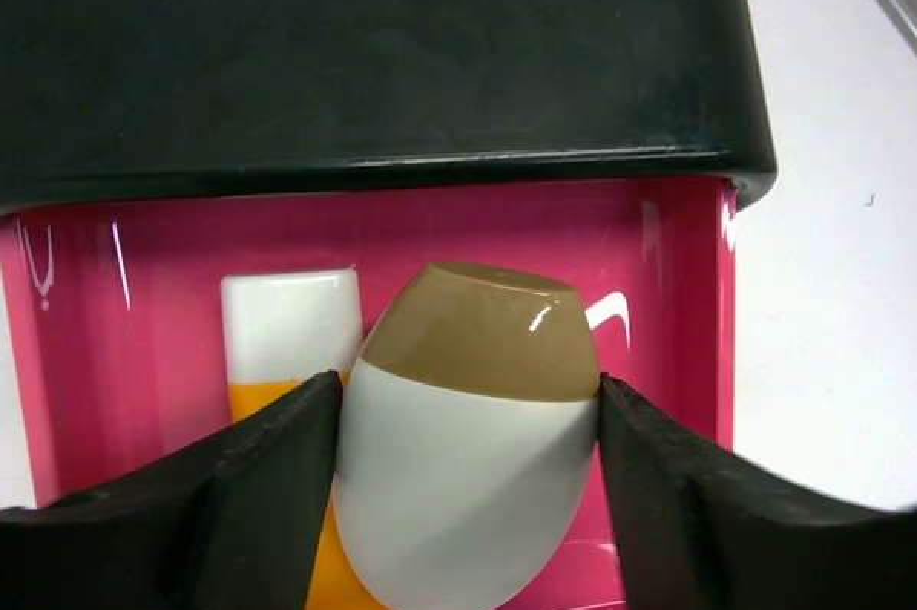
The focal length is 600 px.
Lateral shift needed to align the end effector with the open pink drawer at x=683, y=296 (mm)? Roughly is fine.
The left-right offset of the open pink drawer at x=683, y=296 with respect to the end effector is 61 mm to the right.

aligned with the black box at x=385, y=51 within 30 mm?
no

How far am I from the puff at x=462, y=512, measured at the fingertips (mm)? Roughly is fine.
Straight-line range from the fingertips to the puff at x=462, y=512: 32 mm.

Would moving the gripper 54 mm in its pointing direction leave it still before the black box at x=385, y=51?
no

